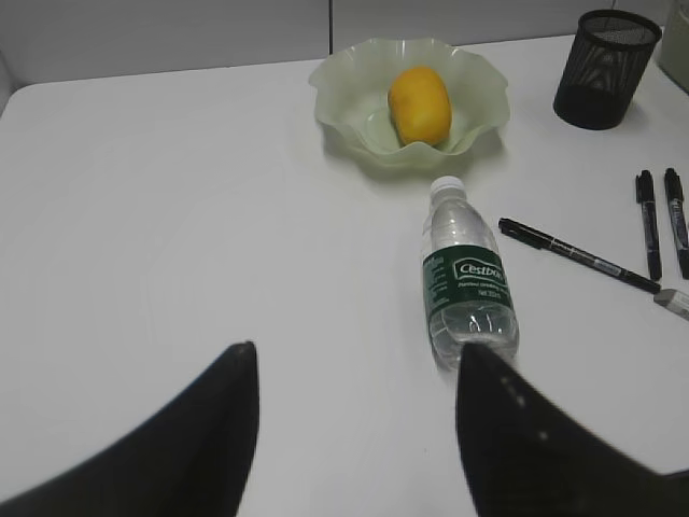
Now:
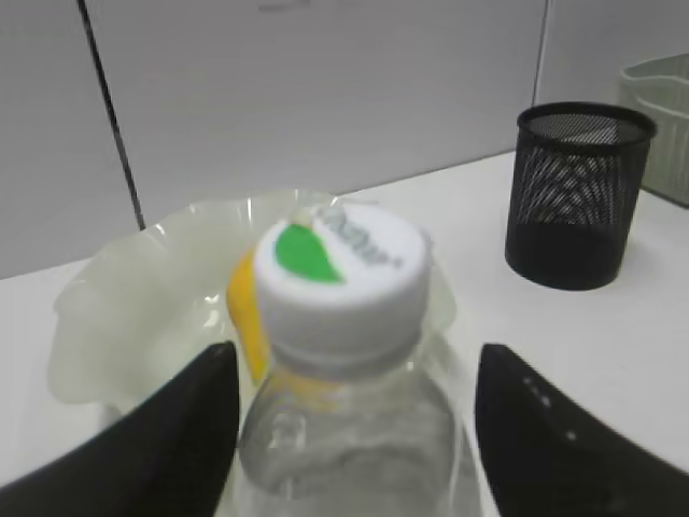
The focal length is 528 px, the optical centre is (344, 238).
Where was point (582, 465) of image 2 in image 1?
on the gripper
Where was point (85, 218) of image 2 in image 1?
[302, 34]
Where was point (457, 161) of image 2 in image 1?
[550, 35]
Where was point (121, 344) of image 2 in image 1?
[333, 109]
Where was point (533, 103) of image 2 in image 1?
[621, 0]
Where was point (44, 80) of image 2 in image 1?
out of view
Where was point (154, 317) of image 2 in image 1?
[346, 100]
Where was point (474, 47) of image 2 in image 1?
out of view
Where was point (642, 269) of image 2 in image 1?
[636, 128]
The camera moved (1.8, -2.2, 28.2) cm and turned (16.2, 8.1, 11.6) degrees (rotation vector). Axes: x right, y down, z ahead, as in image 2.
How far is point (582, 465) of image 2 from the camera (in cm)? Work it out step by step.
Match in image 1: it moves with the camera, so can't triangulate
Depth by eye ≈ 7.2 cm
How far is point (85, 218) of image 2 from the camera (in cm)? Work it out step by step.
Match in image 1: (302, 34)
Lens distortion: small
Corrected for the turn = (302, 34) rotated by (-16.2, -8.1, -11.6) degrees = (206, 208)
Disparity in x = 206 − 85 = 121 px
Pixels from centre = 206 − 344 = -138 px
Depth = (focal length × move right − pixels from centre × move ahead) ÷ disparity = (528 × 1.8 − (-138) × 28.2) ÷ 121 = (950.4 − (-3891.6)) ÷ 121 = 4842 ÷ 121 = 40.0 cm
